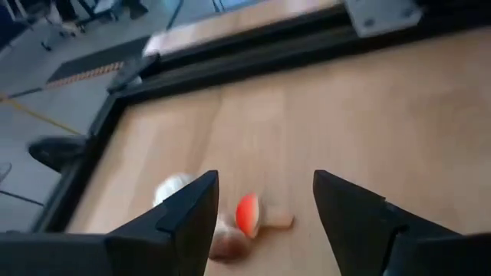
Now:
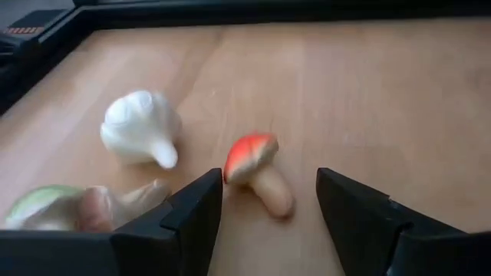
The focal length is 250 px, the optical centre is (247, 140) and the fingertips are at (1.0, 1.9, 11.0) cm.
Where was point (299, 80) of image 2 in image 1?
[284, 129]
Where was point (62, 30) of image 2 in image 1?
[106, 119]
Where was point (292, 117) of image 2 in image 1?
[282, 164]
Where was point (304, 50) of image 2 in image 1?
[286, 98]
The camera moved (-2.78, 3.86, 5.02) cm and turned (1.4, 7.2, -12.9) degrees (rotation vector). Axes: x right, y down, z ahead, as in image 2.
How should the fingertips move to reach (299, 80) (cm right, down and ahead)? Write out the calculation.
Same point in image 1: (284, 129)
Lens distortion: small
Without the rotation = (284, 129) rotated by (-1.4, -7.2, 12.9) degrees = (253, 140)
Shift in y = 140 - 80 = 60 px
Pixels from centre = 140 - 140 = 0 px
Depth = (focal length * move down - pixels from centre * move ahead) / shift = (250 * 3.86 - 0 * 5.02) / 60 = (965 - 0) / 60 = 965 / 60 = 16.1 cm
Right of the camera = (x - centre x) * depth / focal length = (299 - 247) * 16.1 / 250 = 3.3 cm
Down from the camera = (y - centre y) * depth / focal length = (80 - 140) * 16.1 / 250 = -3.9 cm
From the fingertips = (right, down, depth) - fingertips = (3.3, -3.9, 16.1) - (1.0, 1.9, 11.0) = (2.3, -5.8, 5.1) cm
Would closing now pinch that exact spot? no
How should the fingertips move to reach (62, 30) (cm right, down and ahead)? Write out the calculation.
Same point in image 1: (106, 119)
Lens distortion: small
Without the rotation = (106, 119) rotated by (-1.4, -7.2, 12.9) degrees = (71, 87)
Shift in y = 87 - 30 = 57 px
Pixels from centre = 87 - 140 = -53 px
Depth = (focal length * move down - pixels from centre * move ahead) / shift = (250 * 3.86 - (-53) * 5.02) / 57 = (965 - (-266.06)) / 57 = 1231.06 / 57 = 21.6 cm
Right of the camera ≈ -16.2 cm
Down from the camera ≈ -9.7 cm
From the fingertips = (right, down, depth) - fingertips = (-16.2, -9.7, 21.6) - (1.0, 1.9, 11.0) = (-17.2, -11.6, 10.6) cm
Would closing now pinch that exact spot? no
